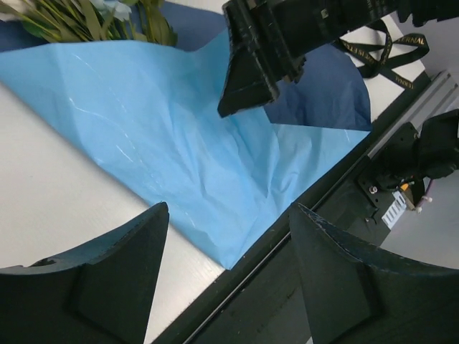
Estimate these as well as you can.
fingertips to the bouquet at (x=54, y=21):
324mm
